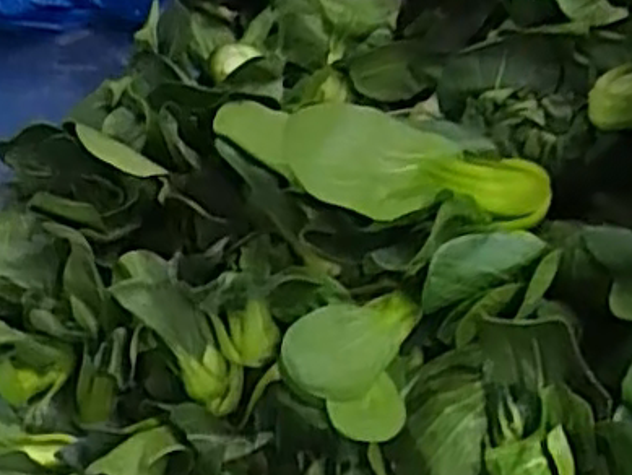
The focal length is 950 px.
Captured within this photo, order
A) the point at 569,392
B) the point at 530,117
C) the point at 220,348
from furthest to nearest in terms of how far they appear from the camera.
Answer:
the point at 530,117 → the point at 220,348 → the point at 569,392

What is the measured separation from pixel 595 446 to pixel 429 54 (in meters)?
0.294

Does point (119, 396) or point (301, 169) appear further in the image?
point (119, 396)

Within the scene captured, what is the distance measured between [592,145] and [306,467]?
0.204 metres

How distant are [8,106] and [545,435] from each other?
0.407m

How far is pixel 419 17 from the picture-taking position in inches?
23.49

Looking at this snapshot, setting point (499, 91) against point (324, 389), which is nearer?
point (324, 389)

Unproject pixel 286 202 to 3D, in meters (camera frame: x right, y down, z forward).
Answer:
(-0.014, -0.017, 0.460)

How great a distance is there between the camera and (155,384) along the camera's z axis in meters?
0.460

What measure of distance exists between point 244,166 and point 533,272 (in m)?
0.145

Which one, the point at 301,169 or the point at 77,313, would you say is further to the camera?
the point at 77,313

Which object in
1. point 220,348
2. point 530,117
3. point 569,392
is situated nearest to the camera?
point 569,392

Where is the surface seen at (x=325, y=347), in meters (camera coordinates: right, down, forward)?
(0.004, 0.046, 0.398)

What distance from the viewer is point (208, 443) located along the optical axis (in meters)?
0.415

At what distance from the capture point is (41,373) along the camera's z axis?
0.461 meters

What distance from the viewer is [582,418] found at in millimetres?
386

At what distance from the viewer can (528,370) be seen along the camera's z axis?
40.8cm

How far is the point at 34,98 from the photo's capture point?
625mm

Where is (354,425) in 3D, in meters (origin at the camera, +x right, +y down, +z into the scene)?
(0.016, 0.078, 0.396)

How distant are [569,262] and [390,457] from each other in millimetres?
118

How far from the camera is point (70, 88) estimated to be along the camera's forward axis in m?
0.637

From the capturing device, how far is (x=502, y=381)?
16.31 inches

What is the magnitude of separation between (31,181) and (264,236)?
0.127 metres
